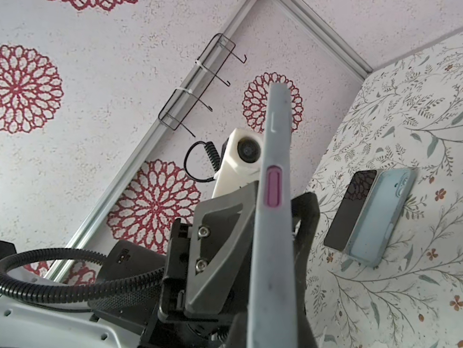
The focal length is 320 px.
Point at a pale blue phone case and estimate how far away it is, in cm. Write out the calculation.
Pixel: (392, 186)
Edges: (360, 261), (399, 168)
Size in the image = sqrt((399 - 360)^2 + (261 - 168)^2) = 101 px
True size ≈ 15.2 cm
Distance from the camera = focal length * true size / size in the image = 320 * 15.2 / 101 = 48.2 cm
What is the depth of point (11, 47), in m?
0.643
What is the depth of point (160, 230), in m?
0.734
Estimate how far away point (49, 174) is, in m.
0.660
